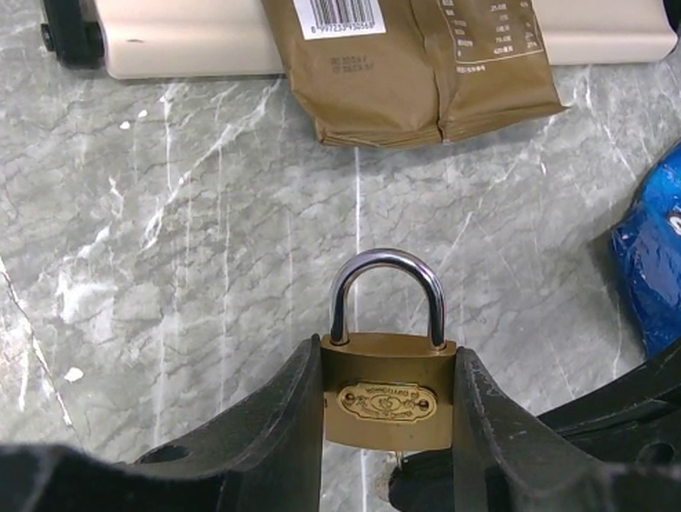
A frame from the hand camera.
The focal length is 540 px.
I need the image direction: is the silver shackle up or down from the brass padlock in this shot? up
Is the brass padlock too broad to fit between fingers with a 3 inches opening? no
